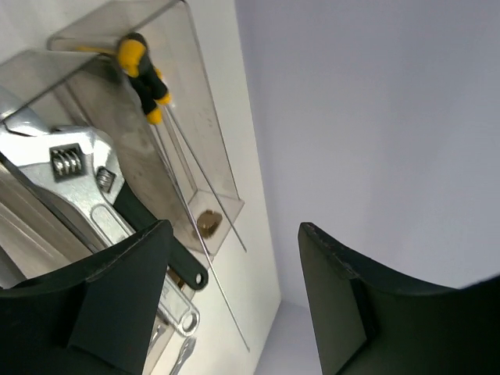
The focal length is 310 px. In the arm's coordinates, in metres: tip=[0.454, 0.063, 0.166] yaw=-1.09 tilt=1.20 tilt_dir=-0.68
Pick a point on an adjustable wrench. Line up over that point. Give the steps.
Adjustable wrench: at (74, 167)
Spot straight below the gripper: (63, 182)
Error right in the image ≈ 0.010 m
Error up in the image ≈ 0.006 m
Image right, in the arm's axes = (cos(yaw), sin(yaw)) = (cos(-1.09), sin(-1.09)) = (0.462, -0.887)
Image up, in the arm's axes = (-sin(yaw), cos(yaw)) = (0.887, 0.462)
Move = error right × image right + error up × image up = 0.010 × (0.462, -0.887) + 0.006 × (0.887, 0.462) = (0.010, -0.006) m
New position = tip + move = (0.454, 0.063) + (0.010, -0.006) = (0.464, 0.057) m
Length of the move = √(0.010² + (-0.006)²) = 0.012 m
Lined up before the move (within 0.02 m)? 0.012 < 0.02, so yes
